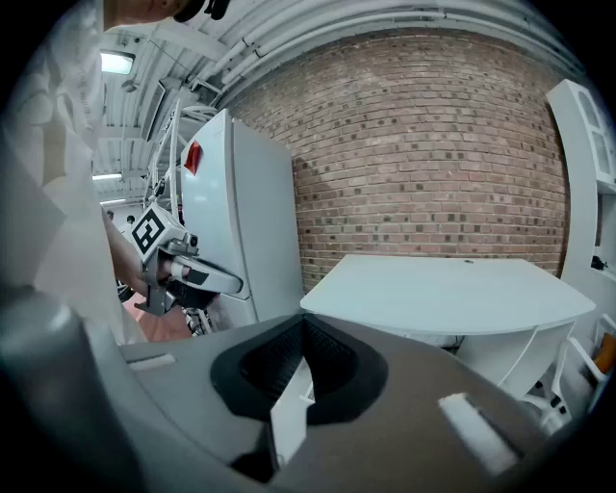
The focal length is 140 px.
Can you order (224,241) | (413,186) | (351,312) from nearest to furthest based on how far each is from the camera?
1. (351,312)
2. (224,241)
3. (413,186)

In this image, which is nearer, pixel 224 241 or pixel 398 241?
pixel 224 241

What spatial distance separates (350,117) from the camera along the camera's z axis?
738mm

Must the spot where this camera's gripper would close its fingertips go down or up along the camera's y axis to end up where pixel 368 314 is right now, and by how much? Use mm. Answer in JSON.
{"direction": "down", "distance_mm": 145}

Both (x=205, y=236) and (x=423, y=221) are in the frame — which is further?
(x=423, y=221)

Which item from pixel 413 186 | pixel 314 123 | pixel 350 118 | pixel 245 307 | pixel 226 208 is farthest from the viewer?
pixel 314 123

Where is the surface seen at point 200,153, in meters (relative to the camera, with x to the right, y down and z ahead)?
(-0.510, -0.432, 0.532)

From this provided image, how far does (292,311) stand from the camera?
3.229 ft

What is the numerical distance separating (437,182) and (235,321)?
1360 millimetres

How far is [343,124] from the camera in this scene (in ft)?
2.53

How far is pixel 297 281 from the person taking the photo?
3.479 feet

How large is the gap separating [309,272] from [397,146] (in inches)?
41.16

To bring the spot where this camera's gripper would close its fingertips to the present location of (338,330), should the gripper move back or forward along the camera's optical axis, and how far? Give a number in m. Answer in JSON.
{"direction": "back", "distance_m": 0.025}

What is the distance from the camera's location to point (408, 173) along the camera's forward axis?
2.224ft

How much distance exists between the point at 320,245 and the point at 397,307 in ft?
2.34

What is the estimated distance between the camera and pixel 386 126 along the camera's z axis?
0.66 metres

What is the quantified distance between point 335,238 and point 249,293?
2.069ft

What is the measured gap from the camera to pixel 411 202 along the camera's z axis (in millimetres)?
707

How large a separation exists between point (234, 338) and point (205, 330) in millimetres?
1366

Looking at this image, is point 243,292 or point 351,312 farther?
point 243,292

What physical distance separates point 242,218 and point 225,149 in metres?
0.29

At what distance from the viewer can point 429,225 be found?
682mm

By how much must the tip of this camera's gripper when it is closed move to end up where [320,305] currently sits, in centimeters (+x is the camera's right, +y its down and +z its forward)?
(4.5, 14.1, 33.1)

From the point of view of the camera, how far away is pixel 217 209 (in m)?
0.55

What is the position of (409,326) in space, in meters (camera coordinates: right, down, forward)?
(0.253, 0.206, 0.291)

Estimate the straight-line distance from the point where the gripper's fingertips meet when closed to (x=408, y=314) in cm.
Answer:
39.3

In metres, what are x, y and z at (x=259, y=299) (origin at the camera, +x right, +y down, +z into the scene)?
(-0.247, 0.283, 0.692)
